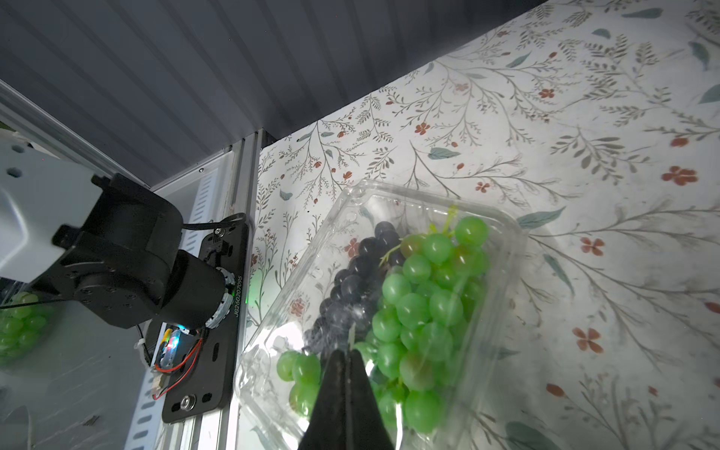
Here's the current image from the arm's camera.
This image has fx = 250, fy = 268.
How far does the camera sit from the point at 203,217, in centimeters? ~39.0 cm
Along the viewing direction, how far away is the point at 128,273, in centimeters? ~18.4 cm
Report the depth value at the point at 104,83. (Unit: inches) ~15.1 in
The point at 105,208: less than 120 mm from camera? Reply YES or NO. NO
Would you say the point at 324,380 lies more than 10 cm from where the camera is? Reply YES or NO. NO
